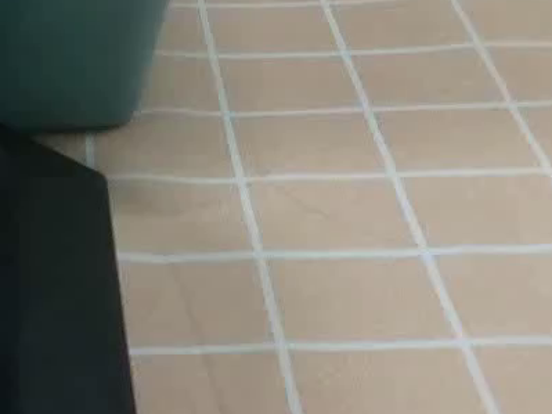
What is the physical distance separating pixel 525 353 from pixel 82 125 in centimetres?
15.8

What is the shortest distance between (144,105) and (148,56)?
3.5 centimetres

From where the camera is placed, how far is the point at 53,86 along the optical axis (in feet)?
1.284

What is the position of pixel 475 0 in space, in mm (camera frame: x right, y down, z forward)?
(75, -79, 508)

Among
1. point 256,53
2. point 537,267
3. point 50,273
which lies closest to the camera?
point 50,273

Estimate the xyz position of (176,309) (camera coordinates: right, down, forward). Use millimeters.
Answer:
(-27, 28, 342)

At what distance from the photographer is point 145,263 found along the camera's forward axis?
0.357 meters

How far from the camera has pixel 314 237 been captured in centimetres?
37.5

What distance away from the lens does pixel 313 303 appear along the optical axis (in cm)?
35.0

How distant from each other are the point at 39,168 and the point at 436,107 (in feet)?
0.506

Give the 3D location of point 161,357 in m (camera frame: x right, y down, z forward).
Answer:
(-0.029, 0.039, 0.325)

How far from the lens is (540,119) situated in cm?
43.7

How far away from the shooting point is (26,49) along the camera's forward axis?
1.237 feet

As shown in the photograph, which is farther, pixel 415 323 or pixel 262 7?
pixel 262 7

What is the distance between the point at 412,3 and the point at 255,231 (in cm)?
16.5

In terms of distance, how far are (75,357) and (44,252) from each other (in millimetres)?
40

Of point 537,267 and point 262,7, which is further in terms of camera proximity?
point 262,7

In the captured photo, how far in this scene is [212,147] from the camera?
0.411 meters

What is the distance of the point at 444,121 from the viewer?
433 millimetres

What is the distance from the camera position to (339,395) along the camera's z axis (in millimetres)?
321

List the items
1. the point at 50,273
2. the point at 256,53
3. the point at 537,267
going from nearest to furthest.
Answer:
the point at 50,273 < the point at 537,267 < the point at 256,53

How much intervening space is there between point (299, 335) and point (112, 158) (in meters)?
0.099
